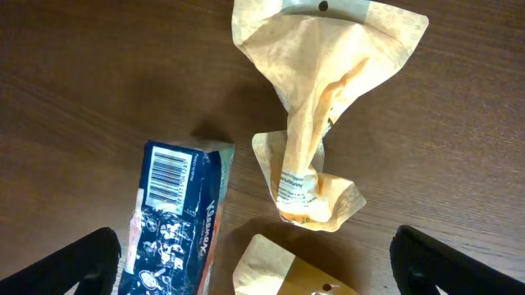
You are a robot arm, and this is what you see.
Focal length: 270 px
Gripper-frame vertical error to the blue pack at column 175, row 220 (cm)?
Move the gripper 6.1 centimeters down.
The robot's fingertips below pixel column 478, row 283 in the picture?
No.
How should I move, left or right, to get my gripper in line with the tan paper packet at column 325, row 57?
right
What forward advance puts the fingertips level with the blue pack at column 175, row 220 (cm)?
The blue pack at column 175, row 220: 8.1 centimeters.
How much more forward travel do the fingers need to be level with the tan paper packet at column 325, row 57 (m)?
Around 0.131 meters forward.
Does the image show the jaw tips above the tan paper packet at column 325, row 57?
No.
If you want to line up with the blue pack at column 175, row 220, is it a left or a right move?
Going by the photo, left.
